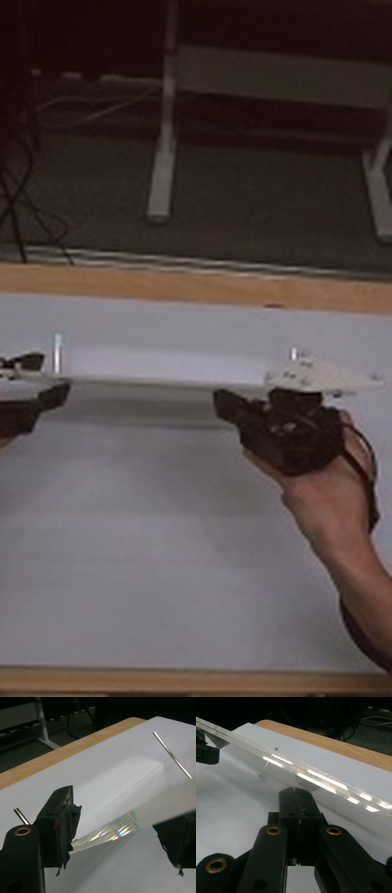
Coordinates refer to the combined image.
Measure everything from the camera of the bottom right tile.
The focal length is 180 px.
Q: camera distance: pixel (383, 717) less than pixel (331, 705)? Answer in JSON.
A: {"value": false}
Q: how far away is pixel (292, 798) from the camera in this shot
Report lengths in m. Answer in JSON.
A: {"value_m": 0.098}
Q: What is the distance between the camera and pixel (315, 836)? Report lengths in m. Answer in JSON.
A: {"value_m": 0.081}
